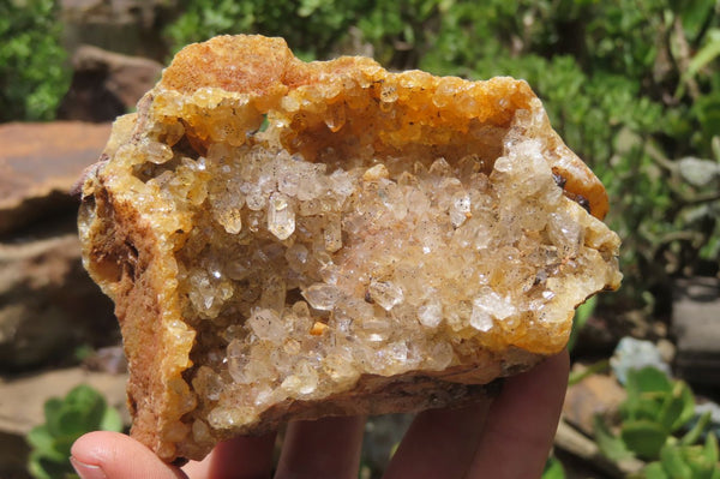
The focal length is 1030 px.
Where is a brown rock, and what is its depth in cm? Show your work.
Location: (106, 84)
Opposite edges: (60, 105), (157, 63)
Size in pixels = √((157 − 60)² + (105 − 63)²) = 106 px
True size ≈ 6.2 cm
Distance = focal length × true size / size in pixels = 1030 × 6.2 / 106 = 60.2 cm
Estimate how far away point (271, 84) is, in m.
0.28
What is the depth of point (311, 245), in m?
0.28
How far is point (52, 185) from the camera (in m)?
0.49
